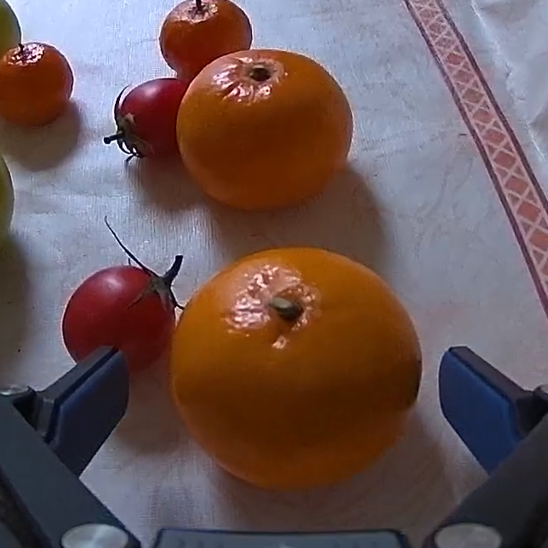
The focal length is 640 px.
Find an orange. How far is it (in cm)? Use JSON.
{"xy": [295, 353], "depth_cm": 13.2}
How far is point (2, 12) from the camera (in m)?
0.271
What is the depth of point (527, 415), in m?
0.094
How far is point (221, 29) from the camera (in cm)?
25.8
